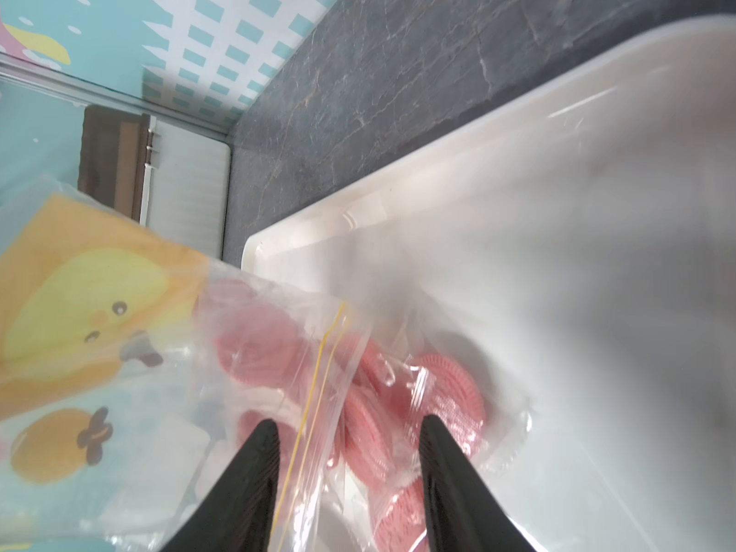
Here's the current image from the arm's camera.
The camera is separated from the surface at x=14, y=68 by 18.5 inches.
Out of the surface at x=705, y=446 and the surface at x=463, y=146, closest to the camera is the surface at x=705, y=446.
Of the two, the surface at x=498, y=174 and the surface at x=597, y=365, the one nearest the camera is the surface at x=597, y=365.
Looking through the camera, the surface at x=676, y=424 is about 3.8 inches away.
